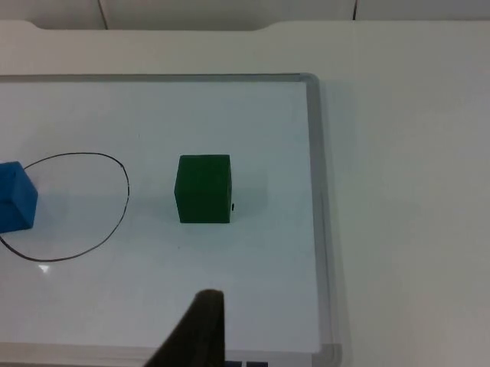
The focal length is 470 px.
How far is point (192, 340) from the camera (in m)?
0.091
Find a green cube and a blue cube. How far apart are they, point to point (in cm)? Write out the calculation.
Green cube: at (204, 189), depth ≈ 42.1 cm
Blue cube: at (15, 207), depth ≈ 43.3 cm
Gap in the image plane ≈ 17.5 cm
Depth gap = 43.3 − 42.1 = 1.2 cm
Straight-line distance = √(gap in the image plane² + depth gap²) = √(17.5² + 1.2²) = 17.5 cm
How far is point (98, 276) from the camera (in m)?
0.429
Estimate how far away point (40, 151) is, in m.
0.542
